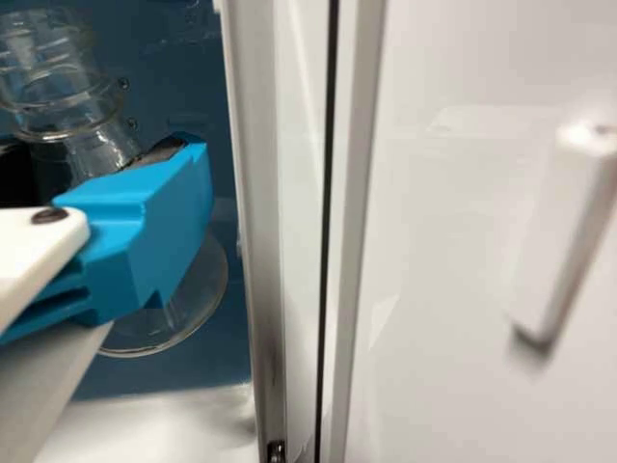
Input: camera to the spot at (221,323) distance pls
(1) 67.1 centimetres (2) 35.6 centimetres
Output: (2)
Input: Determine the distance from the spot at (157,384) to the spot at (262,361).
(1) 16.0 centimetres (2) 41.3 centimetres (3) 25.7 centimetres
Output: (1)
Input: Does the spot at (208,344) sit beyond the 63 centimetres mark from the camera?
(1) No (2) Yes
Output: (1)
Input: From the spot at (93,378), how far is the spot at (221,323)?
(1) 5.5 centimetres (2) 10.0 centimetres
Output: (2)
